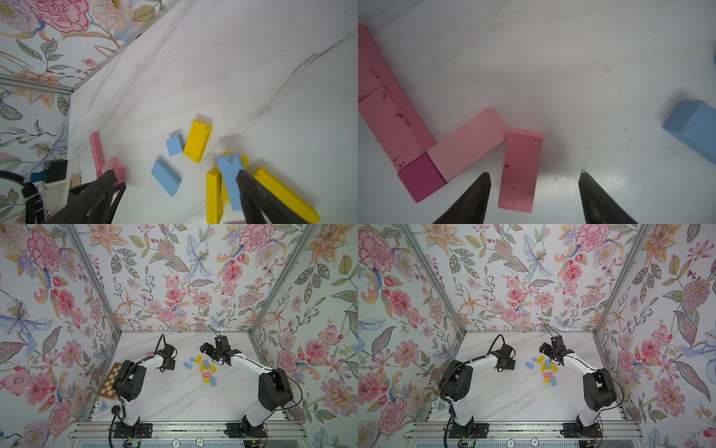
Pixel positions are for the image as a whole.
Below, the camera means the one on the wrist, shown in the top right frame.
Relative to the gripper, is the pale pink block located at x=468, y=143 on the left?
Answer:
Yes.
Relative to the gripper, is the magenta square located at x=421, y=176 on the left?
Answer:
Yes.
